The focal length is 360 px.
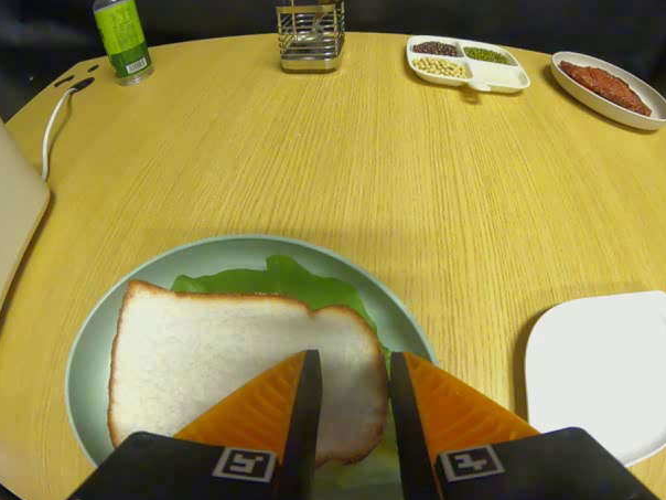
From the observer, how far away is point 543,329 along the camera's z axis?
188 mm

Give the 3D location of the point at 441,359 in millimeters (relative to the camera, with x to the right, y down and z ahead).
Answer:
(61, 73, 193)

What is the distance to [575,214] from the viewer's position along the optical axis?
9.74 inches

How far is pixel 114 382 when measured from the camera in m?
0.137

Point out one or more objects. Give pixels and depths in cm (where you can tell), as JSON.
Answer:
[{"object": "white tray", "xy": [610, 368], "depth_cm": 16.9}, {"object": "leafy greens", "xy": [285, 282], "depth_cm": 20.3}, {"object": "green-labelled bottle", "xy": [121, 31], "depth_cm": 35.1}, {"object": "wire utensil holder", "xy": [310, 31]}, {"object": "pale green plate", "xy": [92, 357], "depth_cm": 17.8}]

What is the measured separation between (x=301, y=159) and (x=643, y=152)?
0.396m

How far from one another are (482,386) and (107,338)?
8.85 inches

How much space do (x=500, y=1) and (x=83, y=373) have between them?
2.520 feet

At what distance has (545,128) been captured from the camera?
31.8cm

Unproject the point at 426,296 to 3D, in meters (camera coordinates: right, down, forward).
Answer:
(0.057, 0.034, 0.218)

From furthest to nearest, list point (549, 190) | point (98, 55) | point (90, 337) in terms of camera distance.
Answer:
1. point (98, 55)
2. point (549, 190)
3. point (90, 337)

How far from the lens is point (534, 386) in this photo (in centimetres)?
17.0

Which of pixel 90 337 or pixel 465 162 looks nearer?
pixel 90 337

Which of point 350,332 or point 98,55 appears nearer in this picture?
point 350,332

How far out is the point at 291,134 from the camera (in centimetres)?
32.3

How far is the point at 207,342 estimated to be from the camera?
6.07 inches

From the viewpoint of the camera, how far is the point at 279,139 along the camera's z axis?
31.9 cm

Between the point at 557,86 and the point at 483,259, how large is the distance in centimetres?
36.1
